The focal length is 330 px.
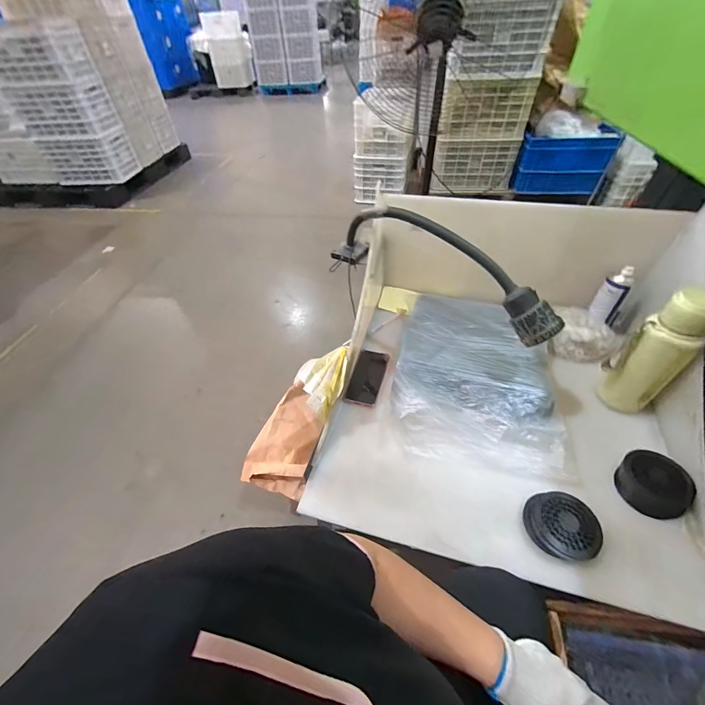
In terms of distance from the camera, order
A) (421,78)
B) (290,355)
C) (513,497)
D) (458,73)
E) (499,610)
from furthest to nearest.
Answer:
(421,78) > (458,73) > (290,355) > (513,497) > (499,610)

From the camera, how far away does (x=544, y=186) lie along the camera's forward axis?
205.3cm

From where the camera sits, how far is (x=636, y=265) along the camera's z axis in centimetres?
77.5

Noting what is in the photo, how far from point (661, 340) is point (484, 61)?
1909mm

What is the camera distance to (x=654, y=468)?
1.838 ft

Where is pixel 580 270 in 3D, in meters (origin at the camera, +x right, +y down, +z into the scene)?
(0.575, -0.207, 0.824)

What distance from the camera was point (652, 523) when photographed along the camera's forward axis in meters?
0.542

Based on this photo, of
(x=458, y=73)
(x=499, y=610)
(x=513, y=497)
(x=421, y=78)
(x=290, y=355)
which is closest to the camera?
(x=499, y=610)

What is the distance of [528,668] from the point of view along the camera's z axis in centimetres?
37.0

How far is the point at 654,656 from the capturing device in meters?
0.548

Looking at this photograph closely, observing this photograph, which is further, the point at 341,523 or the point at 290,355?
the point at 290,355

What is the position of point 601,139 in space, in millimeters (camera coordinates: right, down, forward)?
(1389, -1193, 1826)

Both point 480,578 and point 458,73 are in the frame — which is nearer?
point 480,578

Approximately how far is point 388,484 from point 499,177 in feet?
7.096

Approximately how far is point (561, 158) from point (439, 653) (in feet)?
7.994

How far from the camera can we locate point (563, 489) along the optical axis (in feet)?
1.925

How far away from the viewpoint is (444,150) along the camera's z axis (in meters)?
2.010

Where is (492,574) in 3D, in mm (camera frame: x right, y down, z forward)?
(216, 341, 502)

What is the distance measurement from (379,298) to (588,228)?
0.538 meters

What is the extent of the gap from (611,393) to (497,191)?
1.838 metres

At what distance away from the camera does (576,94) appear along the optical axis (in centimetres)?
109.1

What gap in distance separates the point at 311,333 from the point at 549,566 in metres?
1.278

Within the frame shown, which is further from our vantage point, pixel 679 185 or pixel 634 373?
pixel 679 185
